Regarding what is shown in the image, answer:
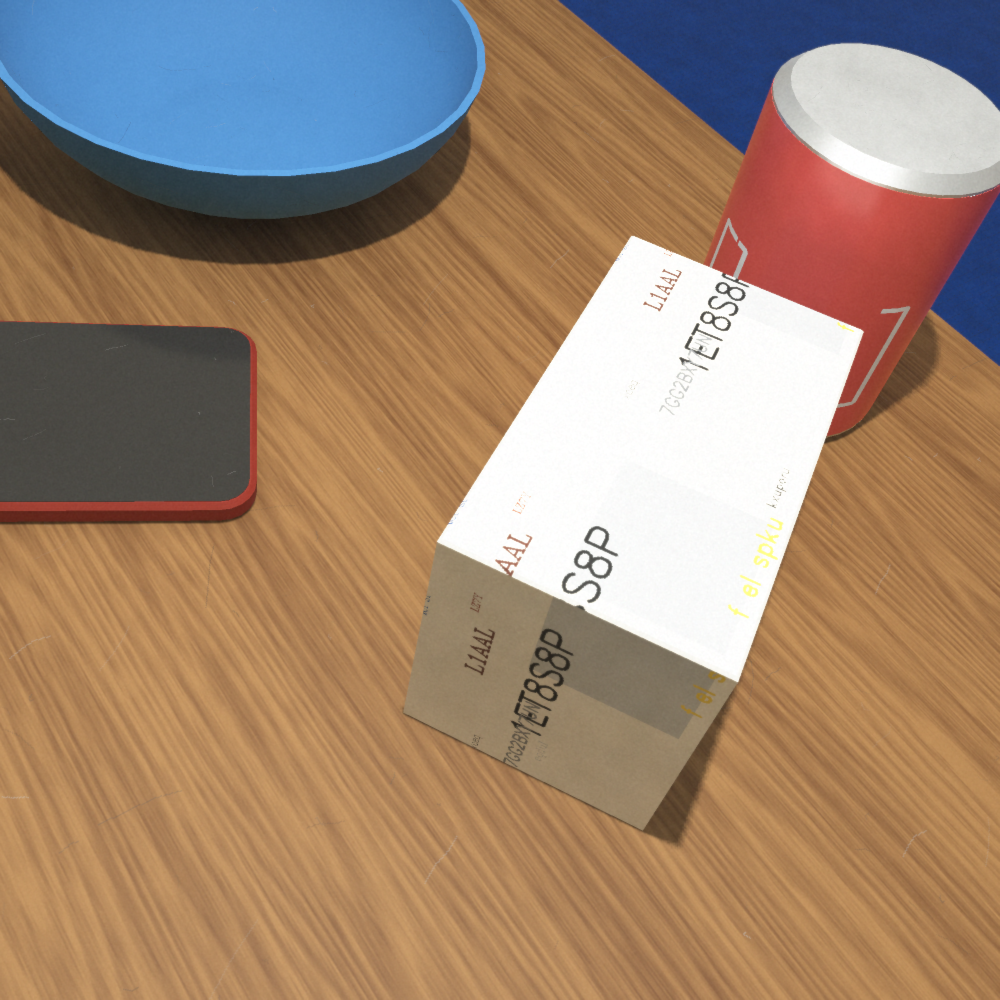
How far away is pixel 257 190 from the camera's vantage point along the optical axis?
37.0 centimetres

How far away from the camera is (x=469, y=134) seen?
48.2 cm

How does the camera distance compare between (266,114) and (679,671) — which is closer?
(679,671)

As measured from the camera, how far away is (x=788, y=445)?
283 mm

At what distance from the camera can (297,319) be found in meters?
0.396

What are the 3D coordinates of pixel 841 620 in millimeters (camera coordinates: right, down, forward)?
(105, 37, 352)

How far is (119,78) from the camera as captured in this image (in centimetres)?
45.2

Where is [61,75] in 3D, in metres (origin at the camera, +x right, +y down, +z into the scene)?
(-0.165, -0.160, 0.430)

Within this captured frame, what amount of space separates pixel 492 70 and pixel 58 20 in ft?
0.602

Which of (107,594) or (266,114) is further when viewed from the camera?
(266,114)

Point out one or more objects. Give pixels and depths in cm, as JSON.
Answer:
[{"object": "can", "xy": [861, 197], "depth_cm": 31.9}]

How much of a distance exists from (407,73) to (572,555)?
29.0 cm

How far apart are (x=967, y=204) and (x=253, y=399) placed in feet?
0.717

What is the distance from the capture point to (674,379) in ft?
0.956

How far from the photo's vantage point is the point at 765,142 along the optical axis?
33.8cm

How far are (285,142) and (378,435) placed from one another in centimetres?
15.3

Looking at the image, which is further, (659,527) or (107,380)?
(107,380)

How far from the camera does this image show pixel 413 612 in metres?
0.329
